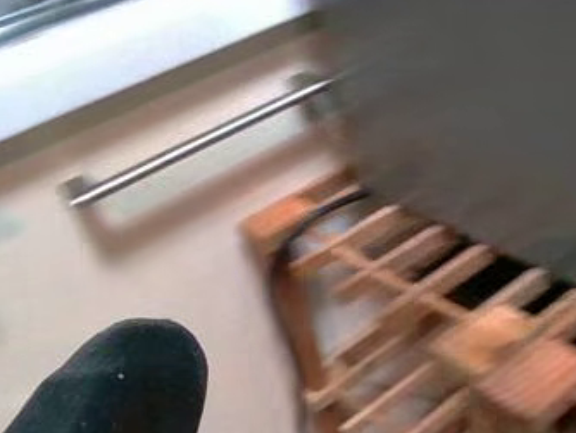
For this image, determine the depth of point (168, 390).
approximately 8.8 centimeters
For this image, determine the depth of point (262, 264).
approximately 51.8 centimeters
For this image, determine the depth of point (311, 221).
approximately 49.5 centimeters
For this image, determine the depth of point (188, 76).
approximately 44.1 centimeters
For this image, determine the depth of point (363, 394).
approximately 61.7 centimeters
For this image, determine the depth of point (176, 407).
approximately 9.1 centimeters
